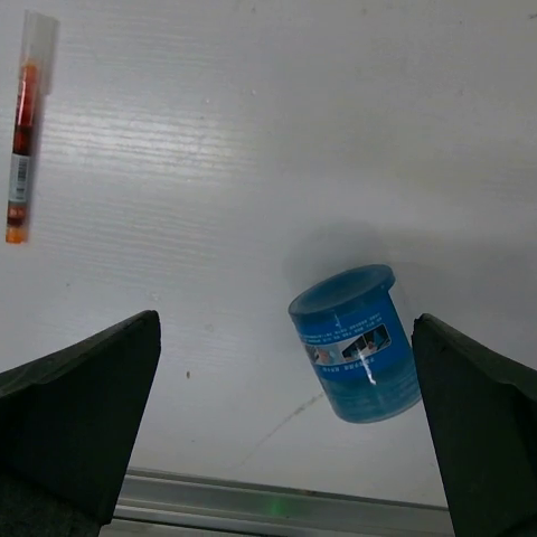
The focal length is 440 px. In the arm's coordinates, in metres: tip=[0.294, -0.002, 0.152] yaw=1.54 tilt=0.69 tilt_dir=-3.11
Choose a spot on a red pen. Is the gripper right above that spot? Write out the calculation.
Red pen: at (21, 129)
Going straight down, the gripper lands at: (305, 255)
Gap right in the picture: about -0.174 m
Gap up in the picture: about 0.079 m
Picture right, in the arm's axes = (cos(yaw), sin(yaw)) = (cos(1.54), sin(1.54)) = (0.031, 1.000)
Picture up, in the arm's axes = (-sin(yaw), cos(yaw)) = (-1.000, 0.031)
Move = gap right * picture right + gap up * picture up = -0.174 * (0.031, 1.000) + 0.079 * (-1.000, 0.031) = (-0.084, -0.172) m
Target = tip + move = (0.294, -0.002) + (-0.084, -0.172) = (0.210, -0.174) m
Length of the move = sqrt((-0.084)^2 + (-0.172)^2) = 0.191 m
Lined up (within 0.02 m)? 0.191 >= 0.02, so no
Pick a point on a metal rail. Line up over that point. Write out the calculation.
Metal rail: at (270, 509)
Going straight down, the gripper lands at: (305, 255)
Gap right in the picture: about -0.026 m
Gap up in the picture: about -0.194 m
Picture right, in the arm's axes = (cos(yaw), sin(yaw)) = (cos(1.54), sin(1.54)) = (0.031, 1.000)
Picture up, in the arm's axes = (-sin(yaw), cos(yaw)) = (-1.000, 0.031)
Move = gap right * picture right + gap up * picture up = -0.026 * (0.031, 1.000) + (-0.194) * (-1.000, 0.031) = (0.193, -0.032) m
Target = tip + move = (0.294, -0.002) + (0.193, -0.032) = (0.487, -0.034) m
Length of the move = sqrt(0.193^2 + (-0.032)^2) = 0.196 m
Lined up before moving (within 0.02 m)? 0.196 >= 0.02, so no
